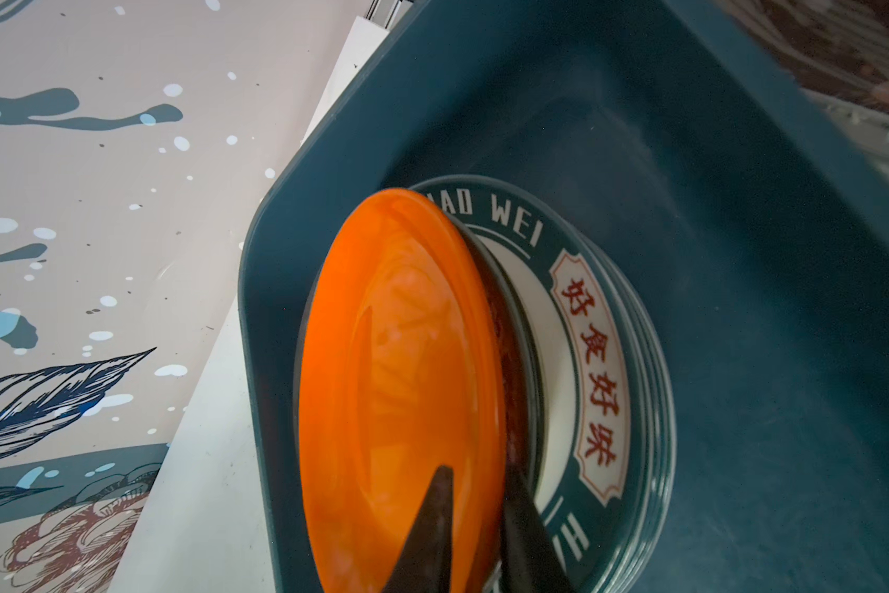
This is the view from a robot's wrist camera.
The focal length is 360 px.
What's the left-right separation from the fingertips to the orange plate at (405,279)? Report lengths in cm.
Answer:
left by 3
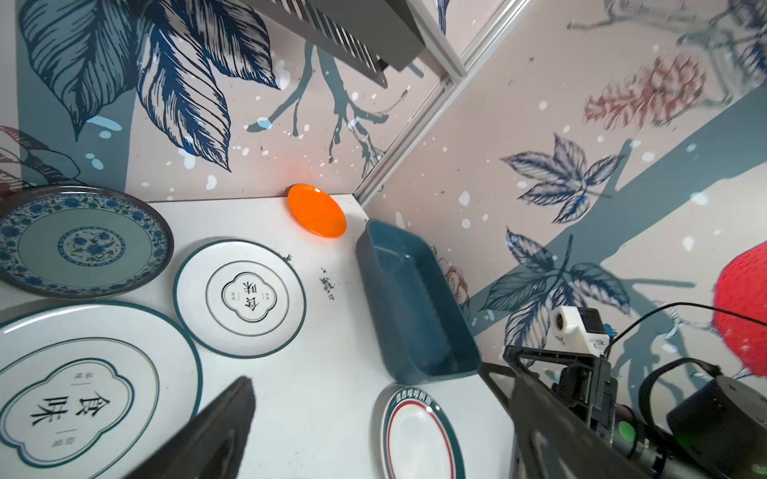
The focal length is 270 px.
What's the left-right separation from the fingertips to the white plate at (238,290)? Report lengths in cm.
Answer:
left by 21
